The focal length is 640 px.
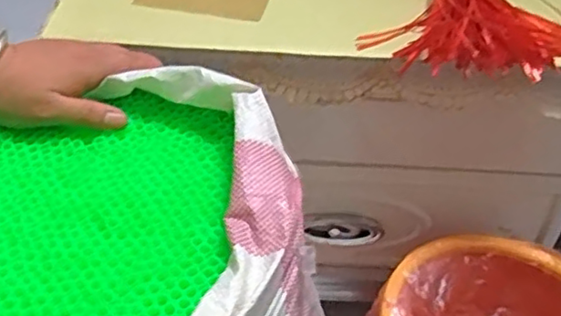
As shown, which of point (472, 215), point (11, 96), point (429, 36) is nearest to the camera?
point (11, 96)

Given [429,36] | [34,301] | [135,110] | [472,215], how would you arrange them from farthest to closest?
[472,215] → [429,36] → [135,110] → [34,301]

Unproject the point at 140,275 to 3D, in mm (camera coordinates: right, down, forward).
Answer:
(-85, 71, 382)

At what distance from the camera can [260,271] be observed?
0.374 metres

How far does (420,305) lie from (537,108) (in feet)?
0.786

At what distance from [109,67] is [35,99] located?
65 millimetres

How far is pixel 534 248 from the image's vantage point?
75.4cm

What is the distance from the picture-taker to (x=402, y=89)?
2.185ft

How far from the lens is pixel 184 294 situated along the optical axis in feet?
1.230

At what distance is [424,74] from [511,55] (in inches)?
3.22

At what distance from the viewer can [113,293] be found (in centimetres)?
37.2

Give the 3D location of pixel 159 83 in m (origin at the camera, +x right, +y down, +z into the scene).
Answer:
(-0.095, -0.057, 0.495)

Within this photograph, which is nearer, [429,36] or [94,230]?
[94,230]

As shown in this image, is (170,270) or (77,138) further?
(77,138)

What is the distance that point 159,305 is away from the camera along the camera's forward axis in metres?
0.369

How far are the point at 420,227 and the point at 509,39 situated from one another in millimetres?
279

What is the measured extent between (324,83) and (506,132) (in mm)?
219

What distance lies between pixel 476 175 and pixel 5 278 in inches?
22.11

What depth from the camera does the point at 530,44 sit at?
616mm

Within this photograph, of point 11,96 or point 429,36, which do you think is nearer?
point 11,96

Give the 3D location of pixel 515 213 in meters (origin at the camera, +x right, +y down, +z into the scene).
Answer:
(0.290, 0.069, 0.812)

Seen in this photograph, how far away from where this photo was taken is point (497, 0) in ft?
2.167

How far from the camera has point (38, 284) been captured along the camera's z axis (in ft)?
1.224
